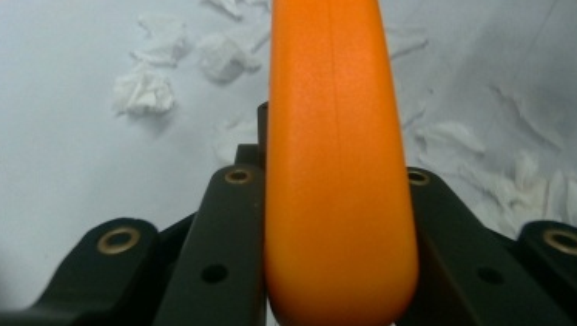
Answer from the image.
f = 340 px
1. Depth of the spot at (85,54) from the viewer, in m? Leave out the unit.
0.254
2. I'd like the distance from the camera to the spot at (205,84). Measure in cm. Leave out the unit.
24.1
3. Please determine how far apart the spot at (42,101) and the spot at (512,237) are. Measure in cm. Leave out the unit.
31.4
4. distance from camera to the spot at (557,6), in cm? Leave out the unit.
28.2
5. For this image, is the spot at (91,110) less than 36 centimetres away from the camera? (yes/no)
yes
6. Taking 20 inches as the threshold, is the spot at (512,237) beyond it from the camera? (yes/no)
no
